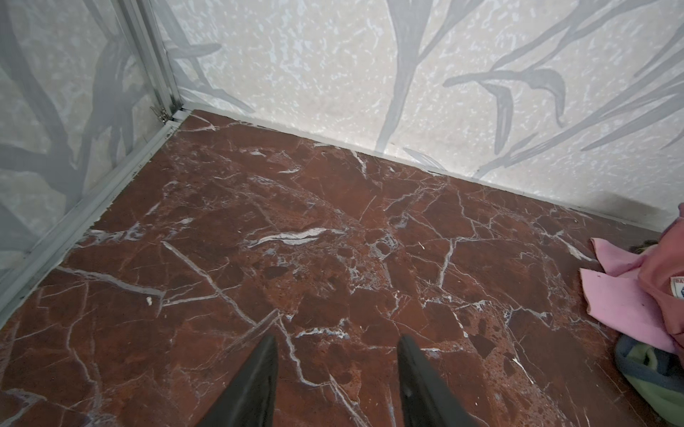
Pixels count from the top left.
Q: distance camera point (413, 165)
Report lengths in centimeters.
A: 44.9
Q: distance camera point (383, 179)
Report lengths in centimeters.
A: 40.3
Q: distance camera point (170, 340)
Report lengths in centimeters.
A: 22.2
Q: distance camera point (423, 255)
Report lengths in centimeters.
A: 33.3
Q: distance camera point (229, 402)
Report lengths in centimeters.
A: 6.3
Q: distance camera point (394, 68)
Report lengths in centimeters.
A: 36.2
